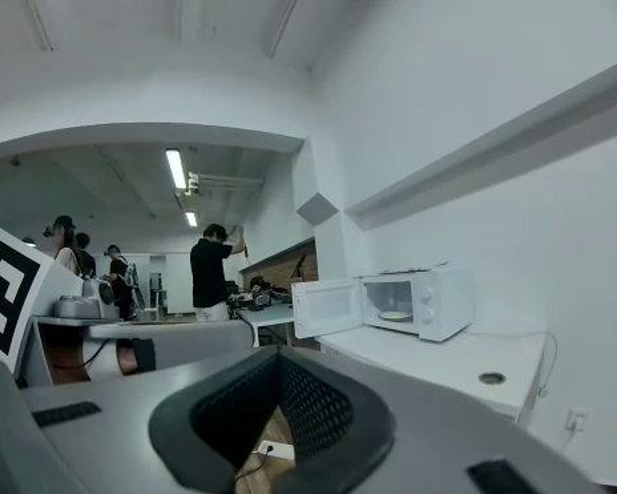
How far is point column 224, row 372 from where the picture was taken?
The camera is 0.07 metres from point column 224, row 372.
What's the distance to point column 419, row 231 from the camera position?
Approximately 1.08 metres.
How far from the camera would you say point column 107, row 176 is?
It's roughly 2.95 metres from the lens.
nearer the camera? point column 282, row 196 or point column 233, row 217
Point column 282, row 196 is nearer.
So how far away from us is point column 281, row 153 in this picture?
It's about 2.80 metres away.
